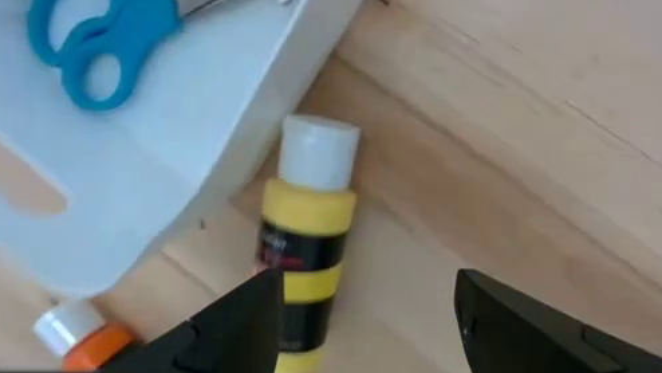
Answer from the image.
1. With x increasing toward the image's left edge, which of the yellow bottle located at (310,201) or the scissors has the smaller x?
The yellow bottle
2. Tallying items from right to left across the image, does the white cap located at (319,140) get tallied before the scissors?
Yes
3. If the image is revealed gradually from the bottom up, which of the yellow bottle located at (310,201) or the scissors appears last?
The scissors
